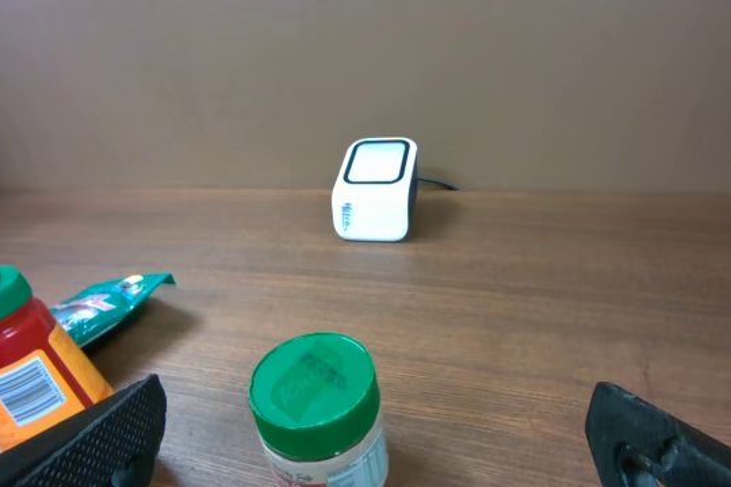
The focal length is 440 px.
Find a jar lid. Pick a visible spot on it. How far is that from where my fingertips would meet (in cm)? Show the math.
Where the fingertips would meet: at (375, 403), depth: about 9.5 cm
Jar lid: at (313, 390), depth: about 21.6 cm
Forward = object depth - fingertip depth = 21.6 - 9.5 = 12.1 cm
Right of the fingertips: about -3.1 cm
Down from the fingertips: about 3.8 cm
Total distance = sqrt(forward^2 + right^2 + down^2) = sqrt(12.1^2 + (-3.1)^2 + 3.8^2) = 13.1 cm
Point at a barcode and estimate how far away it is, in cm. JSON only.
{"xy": [26, 391], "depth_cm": 25.0}
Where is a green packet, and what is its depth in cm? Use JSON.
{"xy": [90, 313], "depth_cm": 36.9}
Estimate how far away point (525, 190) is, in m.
0.605
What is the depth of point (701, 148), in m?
0.522
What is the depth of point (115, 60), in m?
0.674
